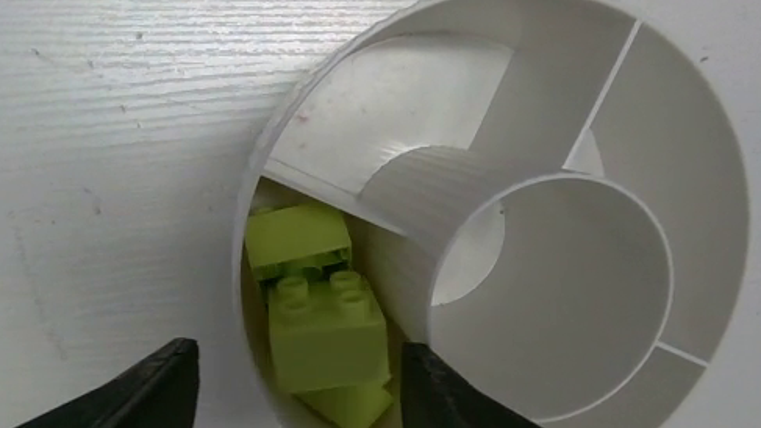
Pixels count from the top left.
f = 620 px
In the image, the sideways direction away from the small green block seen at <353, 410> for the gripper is left.
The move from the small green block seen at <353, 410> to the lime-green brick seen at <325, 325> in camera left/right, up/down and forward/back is 9mm to the left, 26mm up and 17mm back.
